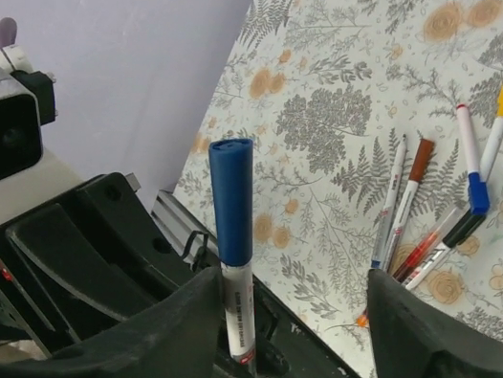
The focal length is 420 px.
To back the gripper away from the blue pen cap at <229, 151> along the image's horizontal axis, should it move left or right? right
Which way must the small blue cap at <479, 198> move to reach the blue pen cap at <229, 151>, left or right? left
Would moving the gripper ahead by 30 centimetres leave its fingertips short of the small blue cap at <479, 198>? Nope
From where the camera sits, is the small blue cap at <479, 198> closer or farther than the blue pen cap at <229, 151>? farther
